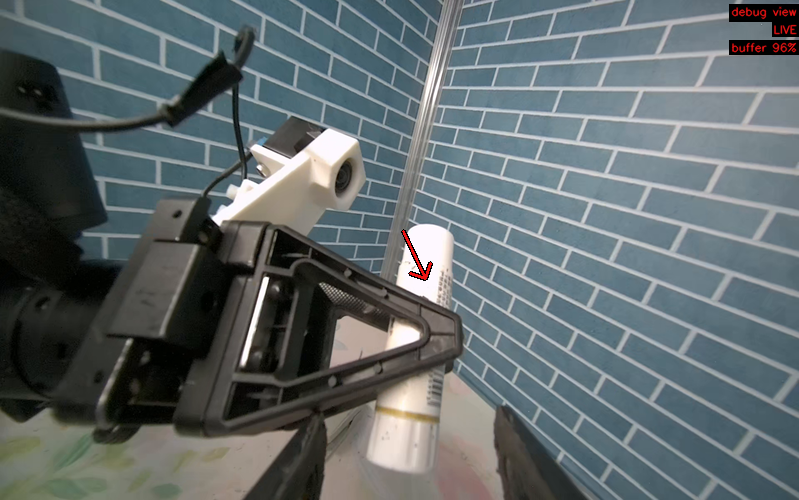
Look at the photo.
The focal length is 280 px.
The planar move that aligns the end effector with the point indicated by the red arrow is 10 millimetres right and 29 millimetres up.
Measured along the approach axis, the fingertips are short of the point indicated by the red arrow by 40 millimetres.
